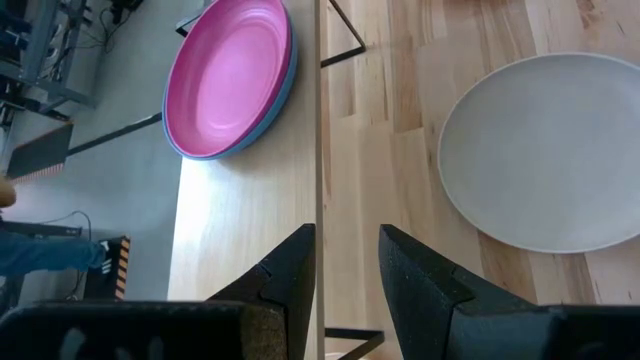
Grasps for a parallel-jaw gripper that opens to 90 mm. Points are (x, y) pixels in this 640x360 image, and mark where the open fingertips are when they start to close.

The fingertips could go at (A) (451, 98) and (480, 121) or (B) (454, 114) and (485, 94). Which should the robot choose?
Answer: A

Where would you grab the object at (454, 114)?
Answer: [[463, 87], [484, 112]]

